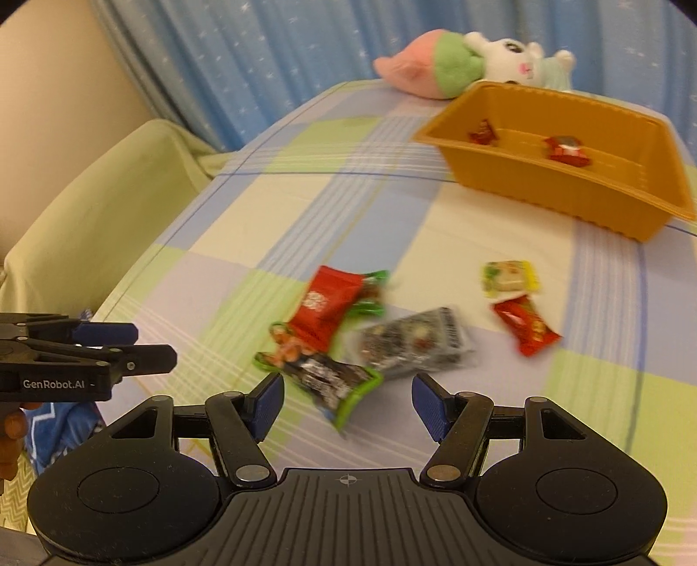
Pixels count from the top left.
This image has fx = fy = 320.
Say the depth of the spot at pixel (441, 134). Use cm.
Approximately 29.8 cm
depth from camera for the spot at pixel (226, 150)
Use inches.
Approximately 49.5 in
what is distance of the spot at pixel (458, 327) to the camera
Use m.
Approximately 0.210 m
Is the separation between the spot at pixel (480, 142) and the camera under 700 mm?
Yes
